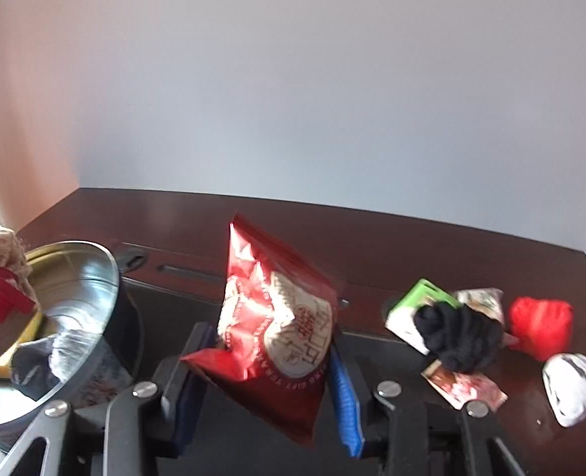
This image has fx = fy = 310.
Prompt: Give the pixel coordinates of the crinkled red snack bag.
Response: [274, 332]

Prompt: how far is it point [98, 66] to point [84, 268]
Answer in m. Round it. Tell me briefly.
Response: Measured point to point, point [98, 66] and point [84, 268] are 0.43 m apart.

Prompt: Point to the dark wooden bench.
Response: [424, 237]

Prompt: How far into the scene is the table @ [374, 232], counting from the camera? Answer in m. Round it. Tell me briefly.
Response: The camera is separated from the table @ [374, 232] by 0.45 m.

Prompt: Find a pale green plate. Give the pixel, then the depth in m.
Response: No pale green plate in view, so I can't say.

